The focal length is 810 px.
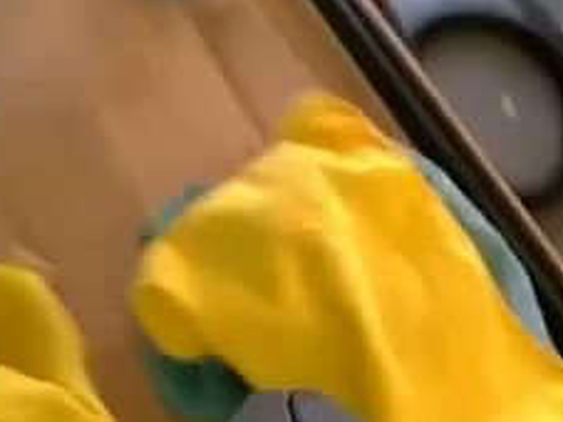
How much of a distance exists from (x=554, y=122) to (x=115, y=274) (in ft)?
5.601

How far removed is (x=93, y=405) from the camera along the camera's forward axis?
0.337 metres

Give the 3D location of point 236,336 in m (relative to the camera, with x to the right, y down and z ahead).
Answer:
(-0.020, 0.054, 0.340)

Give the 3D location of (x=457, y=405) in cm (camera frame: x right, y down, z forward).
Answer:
(7.8, 8.7, 36.1)

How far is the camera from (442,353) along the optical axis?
0.365 m

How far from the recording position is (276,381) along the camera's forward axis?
1.136ft

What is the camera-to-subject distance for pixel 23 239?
42.4 centimetres

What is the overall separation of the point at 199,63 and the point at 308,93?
7.4 centimetres

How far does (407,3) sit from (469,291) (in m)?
1.802

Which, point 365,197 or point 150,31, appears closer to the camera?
point 365,197

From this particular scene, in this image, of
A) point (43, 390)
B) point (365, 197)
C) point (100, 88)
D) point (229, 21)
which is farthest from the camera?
point (229, 21)

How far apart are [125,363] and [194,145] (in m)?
0.153

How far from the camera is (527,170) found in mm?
1841

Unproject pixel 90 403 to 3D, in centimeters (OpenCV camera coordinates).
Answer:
(-8.4, 8.4, 33.9)

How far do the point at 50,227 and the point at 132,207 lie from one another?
1.89 inches

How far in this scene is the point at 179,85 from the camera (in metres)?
0.520

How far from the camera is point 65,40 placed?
51.8 cm

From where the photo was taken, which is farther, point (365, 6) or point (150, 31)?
point (365, 6)

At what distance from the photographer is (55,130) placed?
473 millimetres

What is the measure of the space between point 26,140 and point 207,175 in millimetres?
107

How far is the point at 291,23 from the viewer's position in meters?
0.582

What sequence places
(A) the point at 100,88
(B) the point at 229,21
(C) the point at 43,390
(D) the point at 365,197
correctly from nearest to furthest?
(C) the point at 43,390
(D) the point at 365,197
(A) the point at 100,88
(B) the point at 229,21

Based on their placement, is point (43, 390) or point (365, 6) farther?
point (365, 6)
